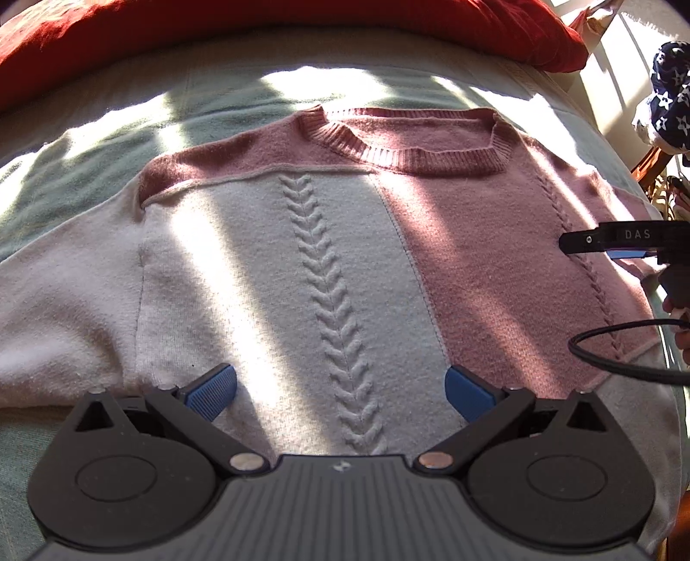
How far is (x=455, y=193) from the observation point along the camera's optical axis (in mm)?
229

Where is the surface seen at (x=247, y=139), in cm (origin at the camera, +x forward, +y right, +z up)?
(22.3, -7.2, 11.7)

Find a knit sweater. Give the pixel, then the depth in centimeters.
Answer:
(345, 241), 19.5 centimeters

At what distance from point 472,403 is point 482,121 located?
30.1 centimetres

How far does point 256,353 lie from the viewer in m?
0.157

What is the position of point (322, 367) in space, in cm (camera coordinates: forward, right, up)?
(16.0, -0.9, -3.9)

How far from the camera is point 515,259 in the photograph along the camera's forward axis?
210mm

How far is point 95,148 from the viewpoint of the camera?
0.220m

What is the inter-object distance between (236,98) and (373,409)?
29.9cm

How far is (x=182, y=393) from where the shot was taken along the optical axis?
93 millimetres

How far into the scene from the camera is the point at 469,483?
51 millimetres

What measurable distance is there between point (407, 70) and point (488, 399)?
0.395 m

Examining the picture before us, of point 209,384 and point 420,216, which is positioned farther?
point 420,216

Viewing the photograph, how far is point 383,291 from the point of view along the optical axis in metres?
0.183

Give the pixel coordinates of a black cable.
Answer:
(624, 369)

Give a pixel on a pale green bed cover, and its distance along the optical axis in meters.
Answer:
(108, 129), 0.234 meters

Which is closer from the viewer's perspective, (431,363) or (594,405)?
(594,405)

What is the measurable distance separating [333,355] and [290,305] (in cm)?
3.5

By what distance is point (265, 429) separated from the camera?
142 millimetres
